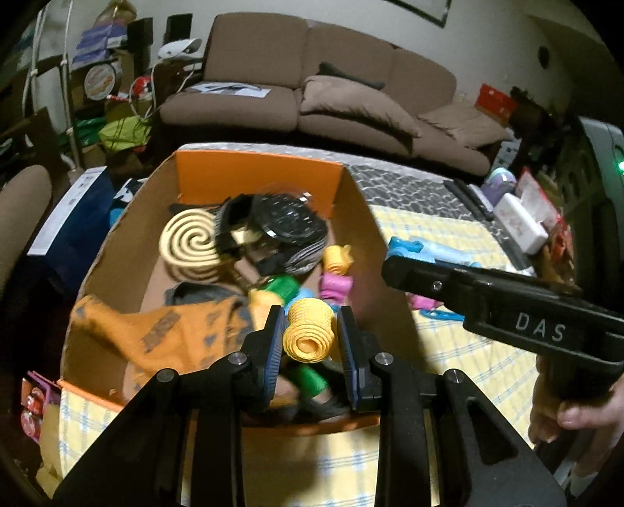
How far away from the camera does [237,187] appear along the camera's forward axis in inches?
12.12

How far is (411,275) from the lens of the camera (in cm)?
12.0

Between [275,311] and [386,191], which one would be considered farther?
[386,191]

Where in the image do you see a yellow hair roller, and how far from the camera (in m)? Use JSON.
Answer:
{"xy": [310, 332], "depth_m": 0.109}

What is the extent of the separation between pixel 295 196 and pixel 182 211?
13.3 centimetres

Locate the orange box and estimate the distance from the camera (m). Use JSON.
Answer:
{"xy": [257, 176], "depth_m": 0.302}

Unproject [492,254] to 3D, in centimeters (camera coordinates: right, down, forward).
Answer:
(39.4, 0.7, 41.1)

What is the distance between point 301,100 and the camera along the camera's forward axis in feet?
3.129

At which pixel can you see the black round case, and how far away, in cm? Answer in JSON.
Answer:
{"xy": [289, 230], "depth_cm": 23.1}

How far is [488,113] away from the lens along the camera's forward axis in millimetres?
1438

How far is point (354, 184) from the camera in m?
0.282

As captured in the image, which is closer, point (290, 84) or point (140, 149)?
point (140, 149)

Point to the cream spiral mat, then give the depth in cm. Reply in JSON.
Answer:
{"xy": [189, 246], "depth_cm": 23.1}

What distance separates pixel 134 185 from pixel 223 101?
1.537 feet

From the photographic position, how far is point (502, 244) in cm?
46.5

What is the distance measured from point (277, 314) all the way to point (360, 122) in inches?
38.85

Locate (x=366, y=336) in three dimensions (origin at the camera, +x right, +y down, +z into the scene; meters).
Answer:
(0.023, 0.035, 0.093)

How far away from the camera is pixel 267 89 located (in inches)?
37.64

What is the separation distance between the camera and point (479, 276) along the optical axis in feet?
0.259

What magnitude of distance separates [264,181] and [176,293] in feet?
0.606
